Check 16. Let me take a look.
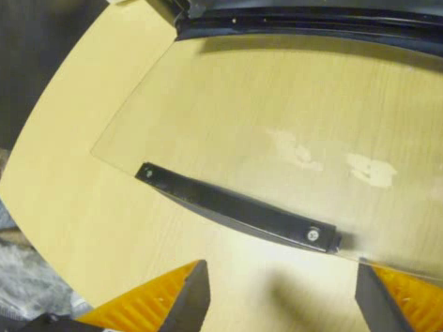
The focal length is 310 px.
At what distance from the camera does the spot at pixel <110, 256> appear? 30.4 cm
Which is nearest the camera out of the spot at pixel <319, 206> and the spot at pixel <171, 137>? The spot at pixel <319, 206>
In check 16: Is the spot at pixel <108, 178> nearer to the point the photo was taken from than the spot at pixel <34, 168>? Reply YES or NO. YES
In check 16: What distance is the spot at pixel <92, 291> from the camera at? 30.8 cm
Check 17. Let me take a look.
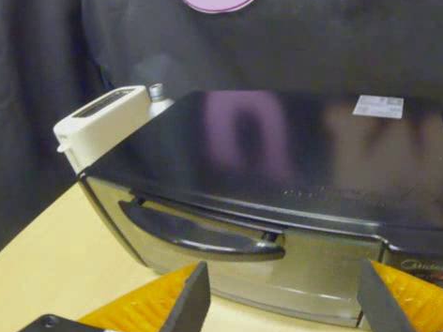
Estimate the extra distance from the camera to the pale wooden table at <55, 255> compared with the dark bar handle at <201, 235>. 27.0 cm
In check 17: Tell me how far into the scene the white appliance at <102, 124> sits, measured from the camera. 54.5 cm
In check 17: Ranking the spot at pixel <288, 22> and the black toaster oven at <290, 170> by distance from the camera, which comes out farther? The spot at pixel <288, 22>
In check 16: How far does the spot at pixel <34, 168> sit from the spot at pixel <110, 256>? 28.2 cm
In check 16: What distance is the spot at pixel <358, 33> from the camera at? 19.5 cm
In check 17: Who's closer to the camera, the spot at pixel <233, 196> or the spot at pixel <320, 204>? The spot at pixel <320, 204>
